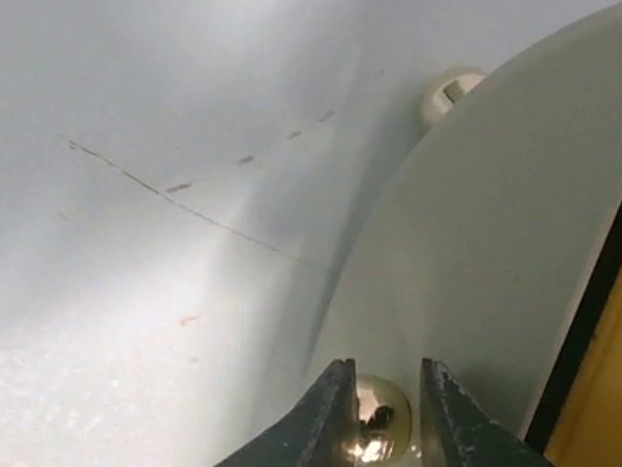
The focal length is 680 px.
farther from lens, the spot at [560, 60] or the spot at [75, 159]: The spot at [75, 159].
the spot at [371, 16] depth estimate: 19.3 cm.
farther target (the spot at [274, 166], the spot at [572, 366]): The spot at [274, 166].
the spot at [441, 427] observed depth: 9.9 cm.
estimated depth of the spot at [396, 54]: 20.1 cm.
